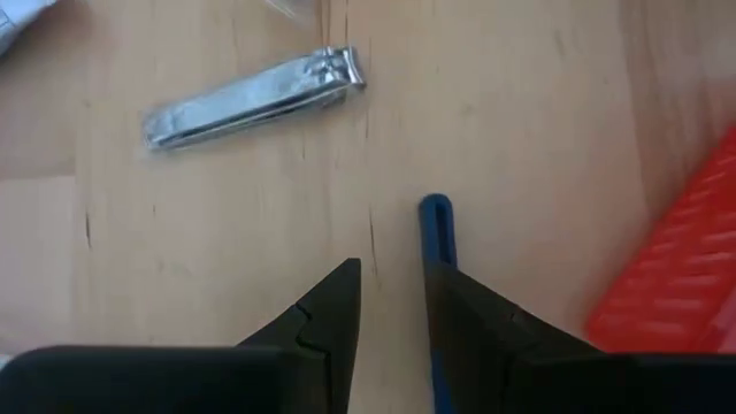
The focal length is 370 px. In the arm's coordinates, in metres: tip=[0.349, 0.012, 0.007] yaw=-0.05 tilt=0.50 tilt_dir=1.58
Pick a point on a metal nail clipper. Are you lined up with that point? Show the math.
Metal nail clipper: at (254, 98)
Going straight down, the gripper lands at: (398, 272)
Error right in the image ≈ -0.048 m
Error up in the image ≈ 0.058 m
Image right, in the arm's axes = (cos(yaw), sin(yaw)) = (cos(-0.05), sin(-0.05)) = (0.999, -0.050)
Image up, in the arm's axes = (-sin(yaw), cos(yaw)) = (0.050, 0.999)
Move = error right × image right + error up × image up = -0.048 × (0.999, -0.050) + 0.058 × (0.050, 0.999) = (-0.045, 0.060) m
New position = tip + move = (0.349, 0.012) + (-0.045, 0.060) = (0.304, 0.072) m
Length of the move = √((-0.045)² + 0.060²) = 0.075 m
Lined up (within 0.02 m)? 0.075 ≥ 0.02, so no
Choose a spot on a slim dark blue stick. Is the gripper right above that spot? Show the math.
Slim dark blue stick: at (437, 224)
Going straight down, the gripper lands at: (398, 272)
Error right in the image ≈ 0.013 m
Error up in the image ≈ 0.016 m
Image right, in the arm's axes = (cos(yaw), sin(yaw)) = (cos(-0.05), sin(-0.05)) = (0.999, -0.050)
Image up, in the arm's axes = (-sin(yaw), cos(yaw)) = (0.050, 0.999)
Move = error right × image right + error up × image up = 0.013 × (0.999, -0.050) + 0.016 × (0.050, 0.999) = (0.014, 0.015) m
New position = tip + move = (0.349, 0.012) + (0.014, 0.015) = (0.363, 0.027) m
Length of the move = √(0.014² + 0.015²) = 0.021 m
Lined up (within 0.02 m)? 0.021 ≥ 0.02, so no
